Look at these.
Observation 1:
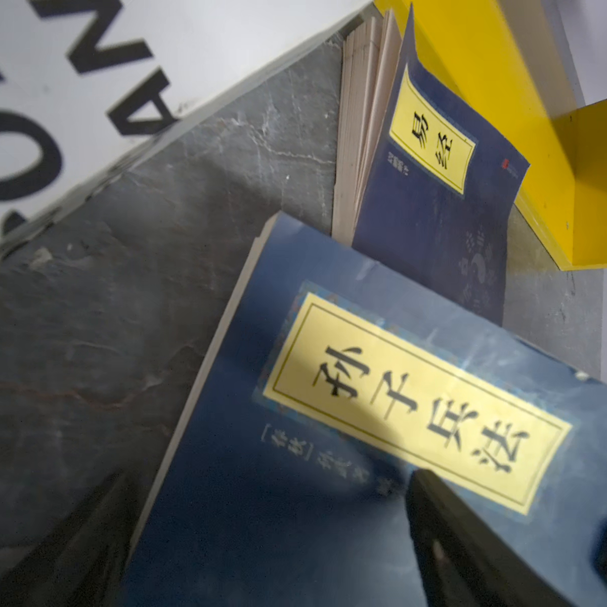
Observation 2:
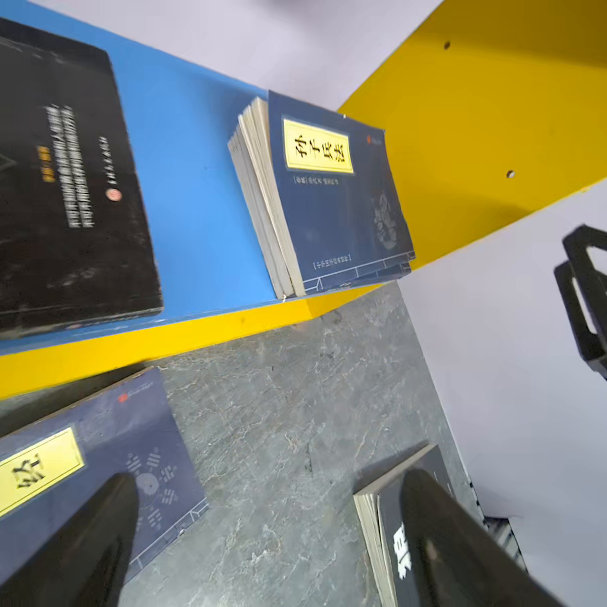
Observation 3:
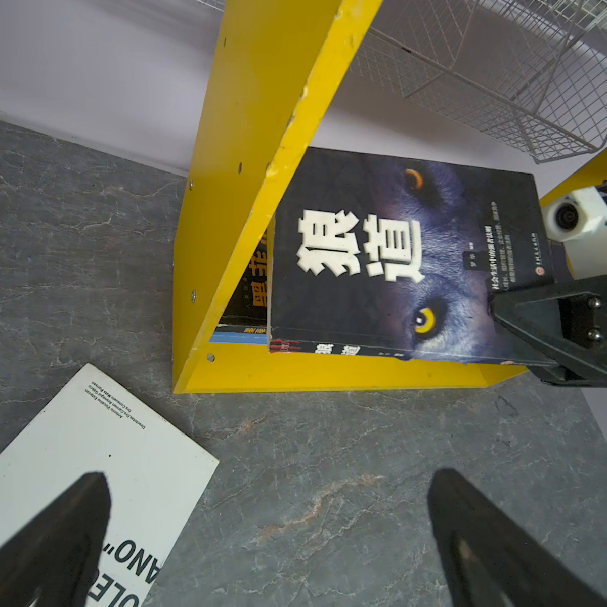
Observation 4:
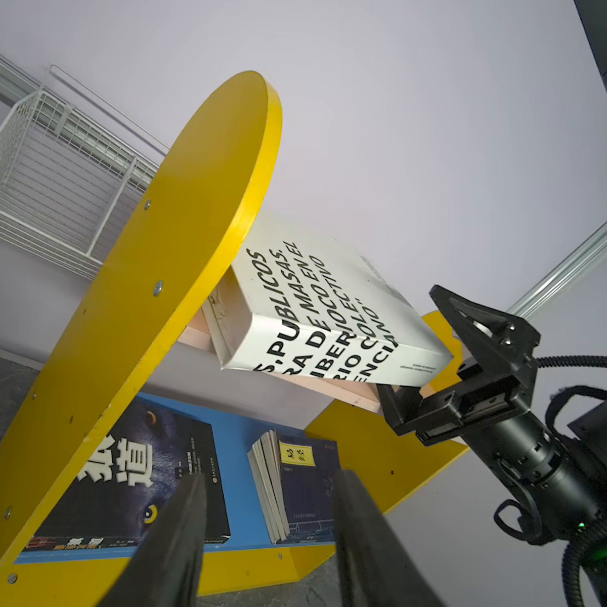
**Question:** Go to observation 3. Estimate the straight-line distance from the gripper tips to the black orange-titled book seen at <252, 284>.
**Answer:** 0.206m

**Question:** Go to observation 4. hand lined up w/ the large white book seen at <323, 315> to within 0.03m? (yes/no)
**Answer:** no

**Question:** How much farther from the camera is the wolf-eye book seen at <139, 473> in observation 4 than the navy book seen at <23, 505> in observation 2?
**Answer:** 0.153m

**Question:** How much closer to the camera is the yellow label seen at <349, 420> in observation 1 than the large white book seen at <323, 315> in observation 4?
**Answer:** 0.122m

